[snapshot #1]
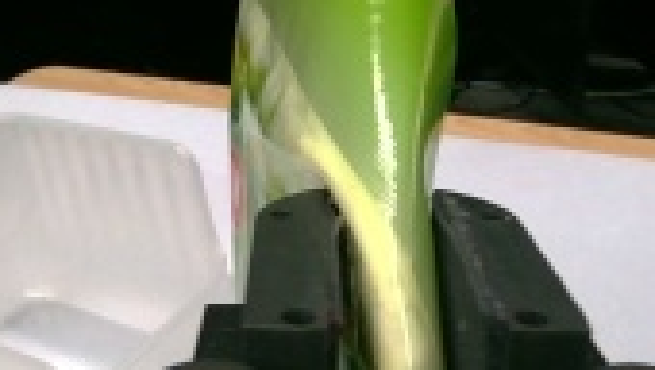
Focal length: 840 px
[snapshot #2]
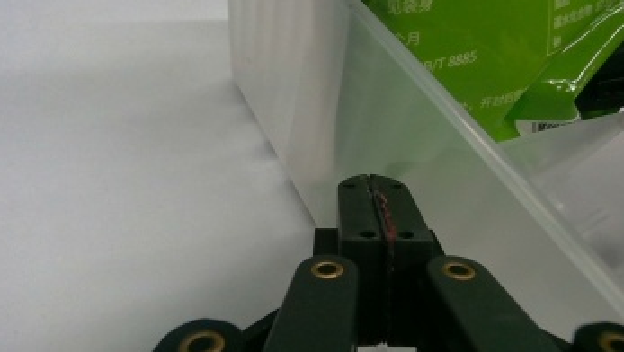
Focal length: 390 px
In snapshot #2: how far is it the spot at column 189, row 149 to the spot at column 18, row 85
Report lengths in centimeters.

8.2

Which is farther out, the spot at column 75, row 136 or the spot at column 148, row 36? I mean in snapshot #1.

spot at column 148, row 36

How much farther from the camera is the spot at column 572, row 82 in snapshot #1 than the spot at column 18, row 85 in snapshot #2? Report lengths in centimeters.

164.9

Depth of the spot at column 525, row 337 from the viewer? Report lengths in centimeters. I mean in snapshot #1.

7.6

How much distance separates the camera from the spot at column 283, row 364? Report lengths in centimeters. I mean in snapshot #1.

7.5

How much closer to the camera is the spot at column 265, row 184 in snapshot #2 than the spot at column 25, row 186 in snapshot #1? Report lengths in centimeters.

19.8

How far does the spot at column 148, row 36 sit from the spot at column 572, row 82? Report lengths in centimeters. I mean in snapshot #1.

90.0

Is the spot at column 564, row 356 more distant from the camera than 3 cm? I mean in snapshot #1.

yes

